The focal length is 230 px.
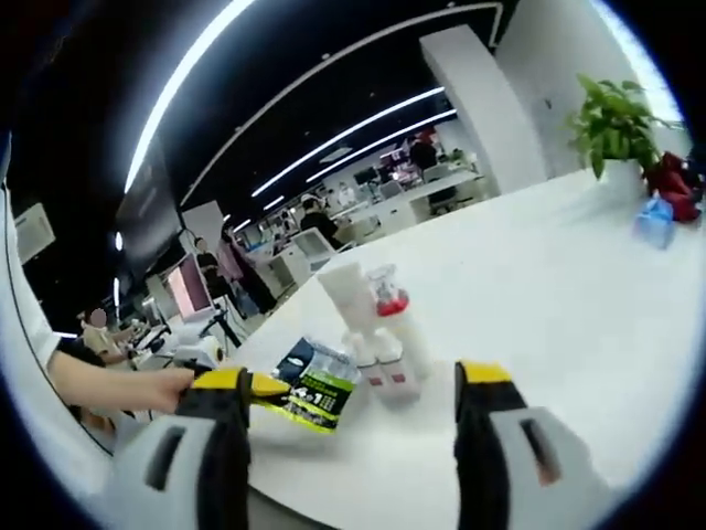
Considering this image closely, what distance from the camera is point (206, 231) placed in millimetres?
4166

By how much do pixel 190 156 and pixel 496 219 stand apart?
12.217 ft

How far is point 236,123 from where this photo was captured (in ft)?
8.01

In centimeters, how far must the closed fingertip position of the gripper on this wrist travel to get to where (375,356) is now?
12.6

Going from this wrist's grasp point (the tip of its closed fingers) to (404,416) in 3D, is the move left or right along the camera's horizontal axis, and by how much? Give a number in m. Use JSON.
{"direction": "right", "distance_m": 0.055}

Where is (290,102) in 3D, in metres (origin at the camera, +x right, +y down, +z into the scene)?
(-0.866, -2.318, 2.642)

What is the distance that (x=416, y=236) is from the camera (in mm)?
954

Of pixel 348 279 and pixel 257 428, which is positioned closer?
pixel 348 279

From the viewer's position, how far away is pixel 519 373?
20.1 cm

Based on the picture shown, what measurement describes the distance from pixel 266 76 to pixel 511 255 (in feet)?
9.21

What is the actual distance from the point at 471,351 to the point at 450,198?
10.263 ft

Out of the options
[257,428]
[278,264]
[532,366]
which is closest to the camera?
[532,366]

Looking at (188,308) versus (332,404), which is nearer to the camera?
(332,404)

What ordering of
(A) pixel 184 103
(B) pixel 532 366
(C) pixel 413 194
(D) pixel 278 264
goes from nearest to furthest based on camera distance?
(B) pixel 532 366
(A) pixel 184 103
(C) pixel 413 194
(D) pixel 278 264

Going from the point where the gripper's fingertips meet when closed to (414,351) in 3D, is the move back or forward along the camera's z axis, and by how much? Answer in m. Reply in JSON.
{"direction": "forward", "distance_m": 0.140}

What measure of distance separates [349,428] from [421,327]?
22.1cm

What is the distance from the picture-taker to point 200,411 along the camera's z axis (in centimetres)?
6.1

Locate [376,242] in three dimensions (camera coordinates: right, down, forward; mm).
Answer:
(131, -110, 1179)

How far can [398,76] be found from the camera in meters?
2.76

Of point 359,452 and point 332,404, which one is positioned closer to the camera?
point 359,452

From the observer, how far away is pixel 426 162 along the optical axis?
3.73 metres

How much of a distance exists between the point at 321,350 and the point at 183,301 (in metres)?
0.82

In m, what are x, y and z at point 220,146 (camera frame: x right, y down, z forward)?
(-1.982, -1.780, 2.760)

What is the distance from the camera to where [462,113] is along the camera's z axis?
208.6cm

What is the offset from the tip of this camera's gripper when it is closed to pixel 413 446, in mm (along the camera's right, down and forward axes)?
(57, 147, 62)

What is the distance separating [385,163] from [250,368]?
16.063 ft

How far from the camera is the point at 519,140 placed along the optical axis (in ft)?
6.03
